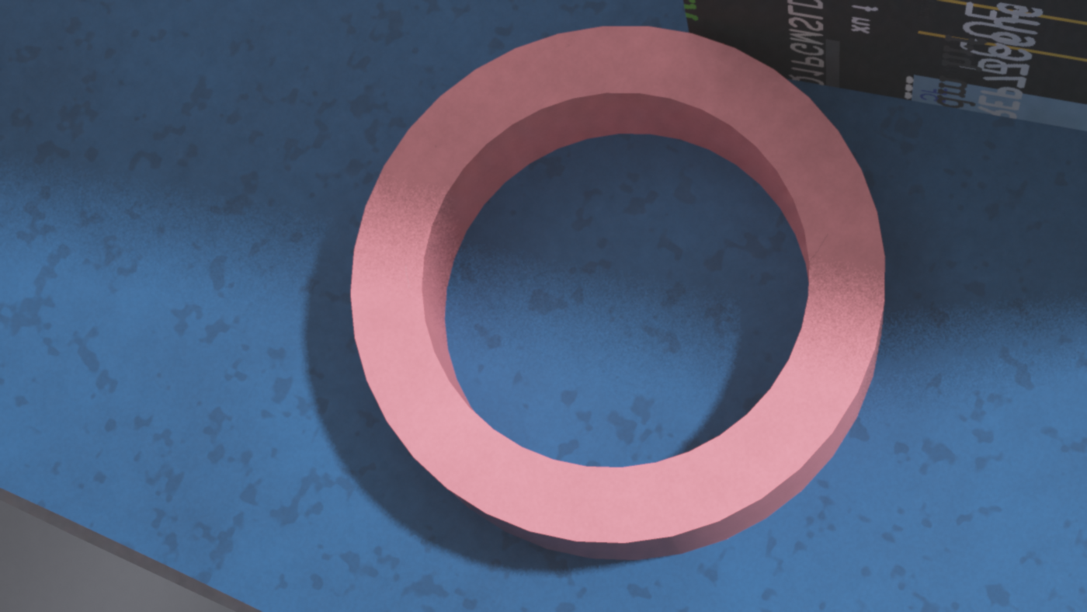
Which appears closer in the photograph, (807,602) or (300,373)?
(807,602)

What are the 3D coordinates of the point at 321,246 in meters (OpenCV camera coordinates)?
(-0.047, -0.013, 0.426)

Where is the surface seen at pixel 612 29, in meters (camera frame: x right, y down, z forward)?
(0.014, -0.056, 0.403)

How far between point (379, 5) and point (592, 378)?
9.7cm

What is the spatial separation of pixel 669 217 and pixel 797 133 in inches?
1.46

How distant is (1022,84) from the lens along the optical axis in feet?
1.286

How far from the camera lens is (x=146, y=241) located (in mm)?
432

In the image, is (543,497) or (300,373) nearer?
(543,497)

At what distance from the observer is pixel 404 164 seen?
1.318 feet

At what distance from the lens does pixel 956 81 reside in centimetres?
39.9

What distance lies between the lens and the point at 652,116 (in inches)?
16.15

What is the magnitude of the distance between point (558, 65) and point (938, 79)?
0.250ft

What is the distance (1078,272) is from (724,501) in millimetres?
89

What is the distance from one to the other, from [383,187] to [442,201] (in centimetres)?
1.2

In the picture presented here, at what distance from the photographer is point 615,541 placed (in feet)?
1.234

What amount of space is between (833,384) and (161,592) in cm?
16.0

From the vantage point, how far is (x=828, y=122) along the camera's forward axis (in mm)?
392

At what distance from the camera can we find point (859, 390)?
14.91 inches

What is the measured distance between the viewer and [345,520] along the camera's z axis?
40.9 cm

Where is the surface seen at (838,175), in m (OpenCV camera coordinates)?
(0.057, -0.025, 0.388)
